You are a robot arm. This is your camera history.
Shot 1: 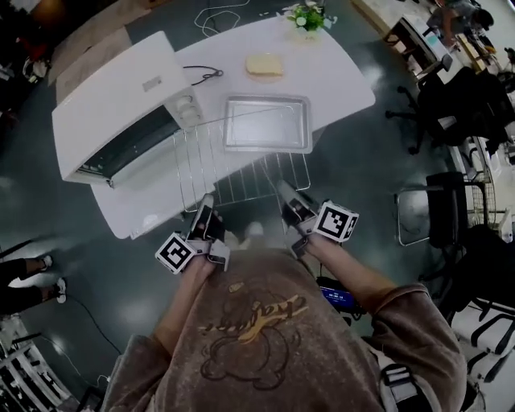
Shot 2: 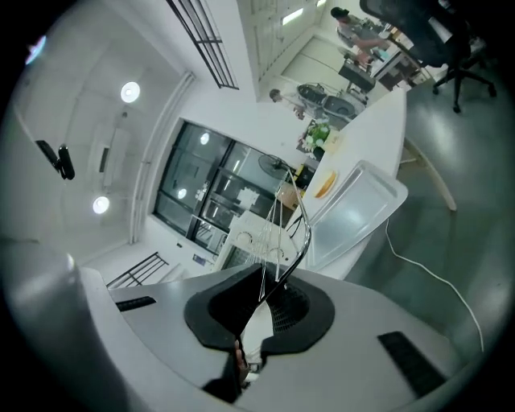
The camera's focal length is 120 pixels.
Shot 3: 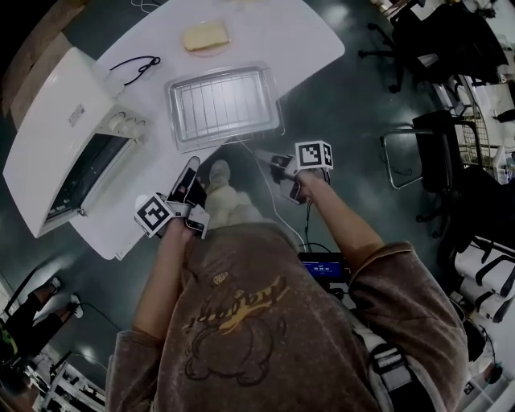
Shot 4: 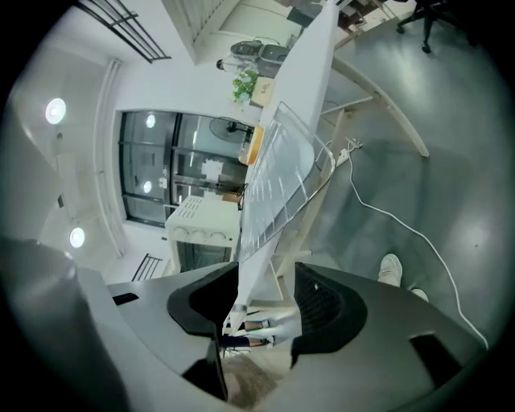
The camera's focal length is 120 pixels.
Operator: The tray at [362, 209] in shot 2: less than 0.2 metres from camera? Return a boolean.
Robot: false
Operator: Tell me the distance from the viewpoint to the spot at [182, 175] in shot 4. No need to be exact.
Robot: Estimated at 2.8 metres.
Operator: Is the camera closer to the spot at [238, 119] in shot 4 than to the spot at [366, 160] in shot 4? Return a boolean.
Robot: false
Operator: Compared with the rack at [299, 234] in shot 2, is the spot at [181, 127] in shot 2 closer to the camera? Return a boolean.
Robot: false
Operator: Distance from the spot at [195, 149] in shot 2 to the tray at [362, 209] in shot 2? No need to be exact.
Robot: Somewhere around 4.2 metres.
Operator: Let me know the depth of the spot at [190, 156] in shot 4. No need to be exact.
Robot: Maybe 2.7 metres.
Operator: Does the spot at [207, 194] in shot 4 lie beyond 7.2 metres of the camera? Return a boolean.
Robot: false
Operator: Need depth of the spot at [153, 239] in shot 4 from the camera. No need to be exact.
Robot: Around 3.0 metres.
